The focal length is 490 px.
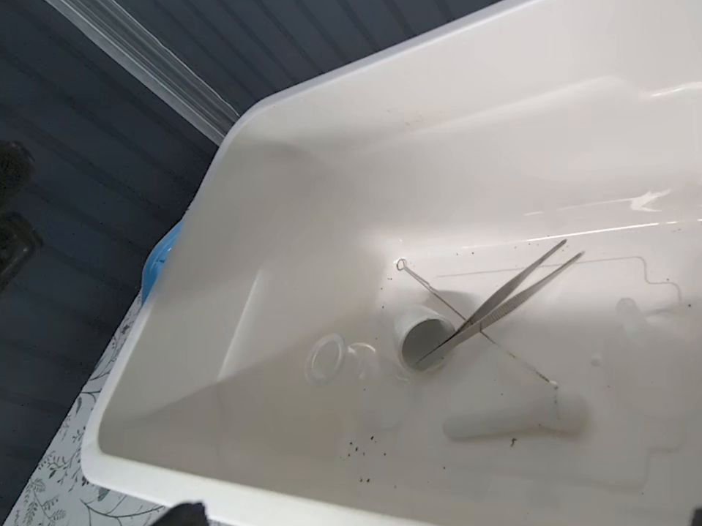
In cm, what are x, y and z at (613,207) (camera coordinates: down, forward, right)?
(-3.5, 30.7, 17.9)

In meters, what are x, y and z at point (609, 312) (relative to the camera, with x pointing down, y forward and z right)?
(0.030, 0.298, 0.169)

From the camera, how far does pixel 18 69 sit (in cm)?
71.0

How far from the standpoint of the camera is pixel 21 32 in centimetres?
70.9

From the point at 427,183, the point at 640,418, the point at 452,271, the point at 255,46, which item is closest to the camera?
the point at 640,418

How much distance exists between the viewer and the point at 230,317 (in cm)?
34.4

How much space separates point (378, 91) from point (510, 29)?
0.091 metres

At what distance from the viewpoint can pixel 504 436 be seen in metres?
0.313

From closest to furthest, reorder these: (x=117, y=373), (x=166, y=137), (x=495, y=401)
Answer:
(x=117, y=373) < (x=495, y=401) < (x=166, y=137)

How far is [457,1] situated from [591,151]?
0.259 meters

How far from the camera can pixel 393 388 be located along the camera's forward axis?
392 millimetres

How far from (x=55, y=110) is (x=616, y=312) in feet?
2.430

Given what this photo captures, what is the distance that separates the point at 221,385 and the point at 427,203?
7.28 inches

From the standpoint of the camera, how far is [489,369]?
1.123ft

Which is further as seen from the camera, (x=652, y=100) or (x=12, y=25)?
(x=12, y=25)

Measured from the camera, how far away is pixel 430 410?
0.360m

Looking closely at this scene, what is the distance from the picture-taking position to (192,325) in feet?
1.071

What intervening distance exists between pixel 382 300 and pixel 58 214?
0.516 meters

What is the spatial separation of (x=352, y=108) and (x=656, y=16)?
18.4 centimetres

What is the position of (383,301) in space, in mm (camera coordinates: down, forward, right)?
(31, 444, 32)

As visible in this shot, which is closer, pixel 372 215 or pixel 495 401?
pixel 495 401

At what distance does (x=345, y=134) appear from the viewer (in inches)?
13.63

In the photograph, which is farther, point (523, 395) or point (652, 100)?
point (523, 395)
